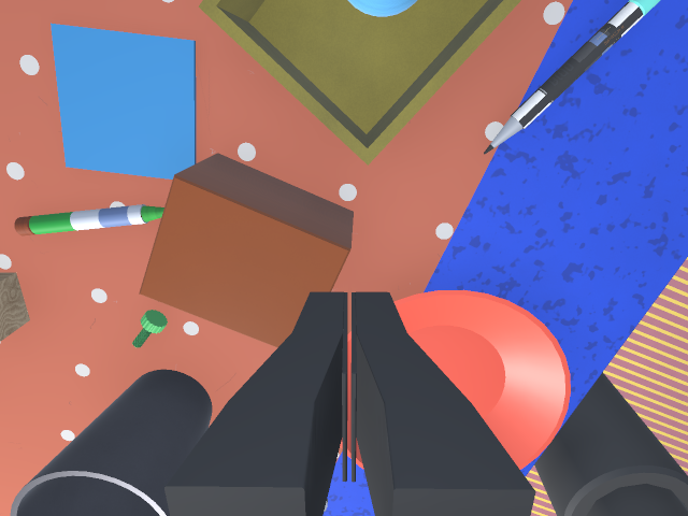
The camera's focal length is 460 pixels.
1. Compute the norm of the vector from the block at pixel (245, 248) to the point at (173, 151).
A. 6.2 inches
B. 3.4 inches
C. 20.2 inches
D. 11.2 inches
B
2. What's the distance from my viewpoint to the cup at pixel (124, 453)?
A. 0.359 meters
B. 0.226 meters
B
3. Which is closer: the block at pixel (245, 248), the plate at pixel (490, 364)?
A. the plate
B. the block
B
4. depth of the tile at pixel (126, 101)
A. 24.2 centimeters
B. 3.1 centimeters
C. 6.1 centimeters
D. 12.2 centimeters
A
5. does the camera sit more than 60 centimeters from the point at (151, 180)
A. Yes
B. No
B
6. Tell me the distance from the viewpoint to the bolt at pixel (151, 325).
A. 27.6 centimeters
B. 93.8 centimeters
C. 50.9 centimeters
A
